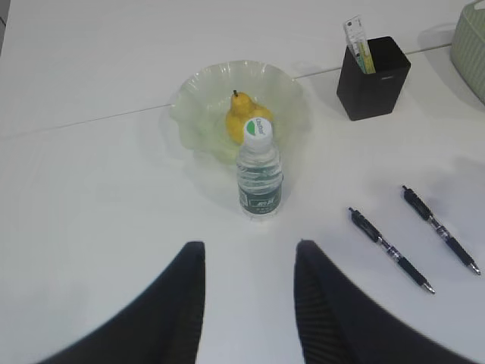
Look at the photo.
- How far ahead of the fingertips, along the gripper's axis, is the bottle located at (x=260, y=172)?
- Approximately 30.3 cm
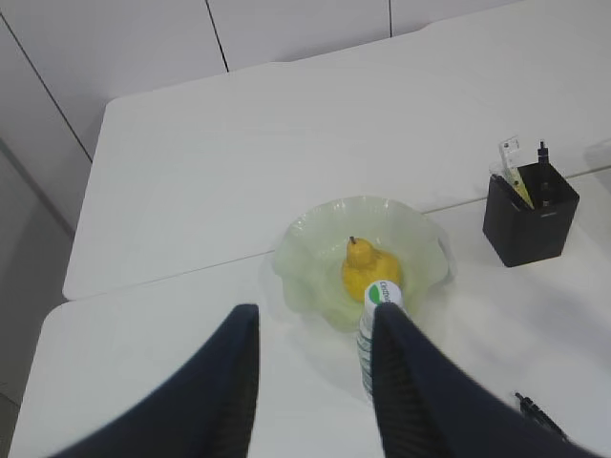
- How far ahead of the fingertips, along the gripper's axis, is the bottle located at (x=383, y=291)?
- Approximately 24.4 cm
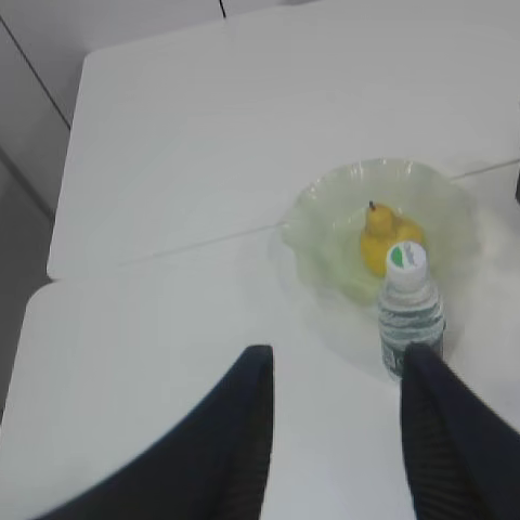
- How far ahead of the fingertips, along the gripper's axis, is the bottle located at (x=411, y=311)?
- Approximately 28.3 cm
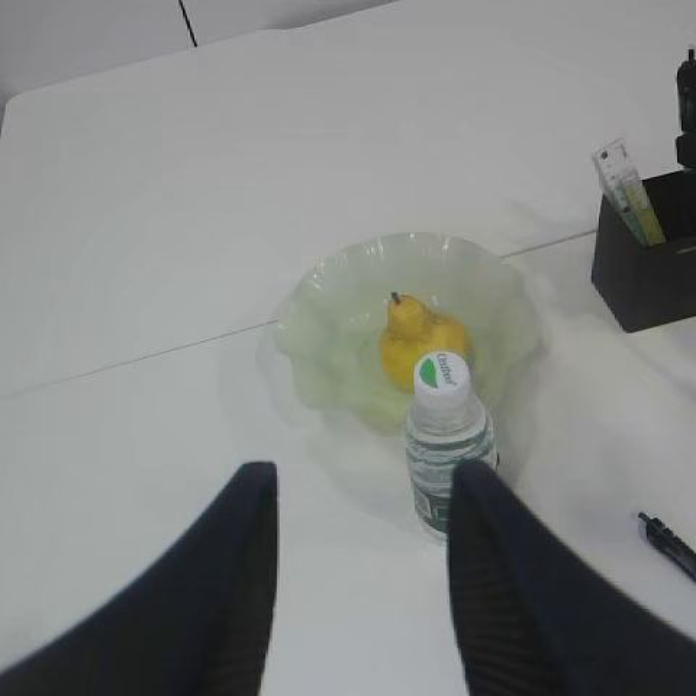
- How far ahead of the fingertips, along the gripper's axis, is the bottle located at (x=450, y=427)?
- Approximately 26.2 cm
